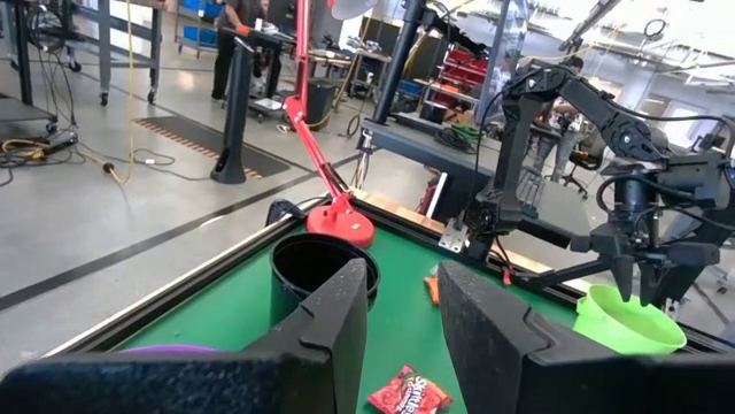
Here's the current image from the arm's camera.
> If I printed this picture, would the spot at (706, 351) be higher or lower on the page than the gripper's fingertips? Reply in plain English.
The spot at (706, 351) is lower in the picture.
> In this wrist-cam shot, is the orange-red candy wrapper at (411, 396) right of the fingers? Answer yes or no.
Yes
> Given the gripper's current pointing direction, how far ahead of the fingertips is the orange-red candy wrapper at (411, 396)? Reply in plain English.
Counting only the direction the gripper points, the orange-red candy wrapper at (411, 396) is ahead of the jaw tips by 25.3 cm.
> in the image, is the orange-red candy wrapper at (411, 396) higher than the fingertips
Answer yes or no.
No.
